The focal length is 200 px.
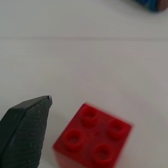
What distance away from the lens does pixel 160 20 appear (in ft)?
0.813

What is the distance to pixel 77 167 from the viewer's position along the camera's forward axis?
4.13 inches

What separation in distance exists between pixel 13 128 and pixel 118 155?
0.183ft

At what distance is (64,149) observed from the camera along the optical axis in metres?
0.103

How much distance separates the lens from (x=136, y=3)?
11.03 inches

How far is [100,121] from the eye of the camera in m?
0.112

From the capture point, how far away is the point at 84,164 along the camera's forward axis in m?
0.097

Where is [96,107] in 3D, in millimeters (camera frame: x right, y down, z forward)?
(9, 16, 137)

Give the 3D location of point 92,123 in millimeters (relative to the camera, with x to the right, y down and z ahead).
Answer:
(5, 22, 110)

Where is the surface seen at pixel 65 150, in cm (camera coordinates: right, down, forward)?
(-1.0, 3.5, 10.3)

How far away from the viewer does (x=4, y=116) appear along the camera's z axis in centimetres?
7.3

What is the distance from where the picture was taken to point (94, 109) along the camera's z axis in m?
0.117

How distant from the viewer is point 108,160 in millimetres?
95
